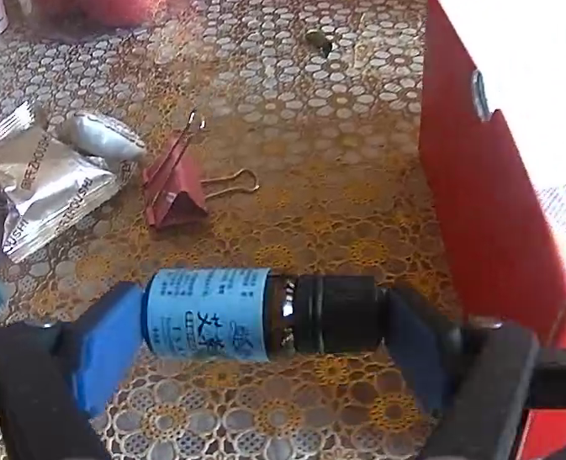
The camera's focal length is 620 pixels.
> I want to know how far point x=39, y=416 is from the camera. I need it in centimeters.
About 7cm.
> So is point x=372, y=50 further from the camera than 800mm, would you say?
No.
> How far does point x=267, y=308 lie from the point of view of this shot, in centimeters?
About 13cm.
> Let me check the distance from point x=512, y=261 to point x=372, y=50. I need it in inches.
About 12in.
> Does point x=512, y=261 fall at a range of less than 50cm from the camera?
Yes.
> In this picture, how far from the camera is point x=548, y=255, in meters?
About 0.17m.
